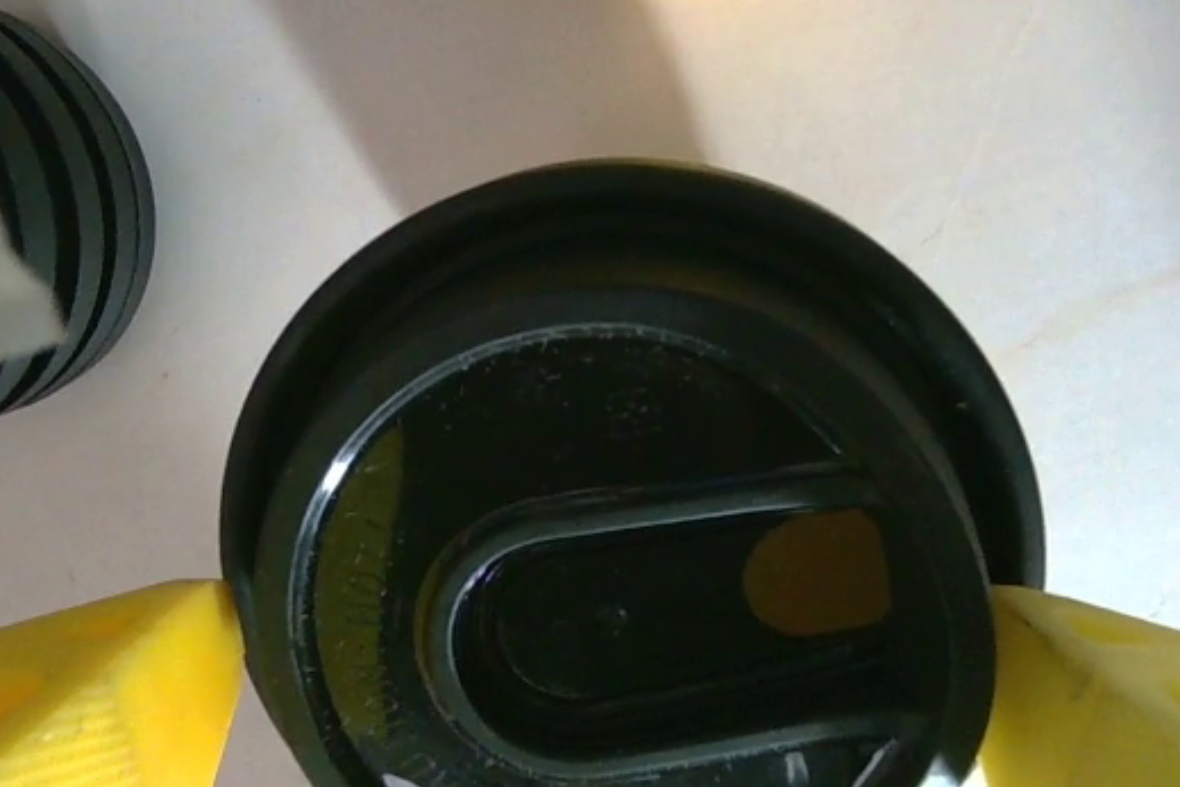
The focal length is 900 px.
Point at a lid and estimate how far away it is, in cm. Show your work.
Location: (611, 552)
Opposite edges: (225, 508), (1035, 508)
Span in pixels = 1035 − 225 = 810 px
Physical span ≈ 8.3 cm
Depth = focal length × physical span / span in pixels = 900 × 8.3 / 810 = 9.2 cm
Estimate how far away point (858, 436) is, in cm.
7.7
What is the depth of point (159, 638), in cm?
7.8
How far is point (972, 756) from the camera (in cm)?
8.3
